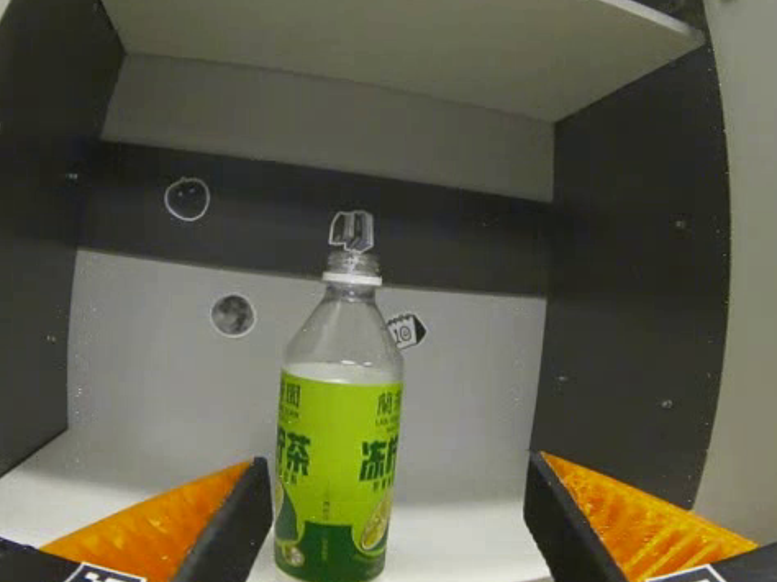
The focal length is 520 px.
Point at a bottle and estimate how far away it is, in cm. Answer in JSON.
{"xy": [338, 448], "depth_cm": 21.4}
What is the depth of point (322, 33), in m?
0.411
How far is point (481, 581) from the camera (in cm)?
24.5
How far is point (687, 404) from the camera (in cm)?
31.9
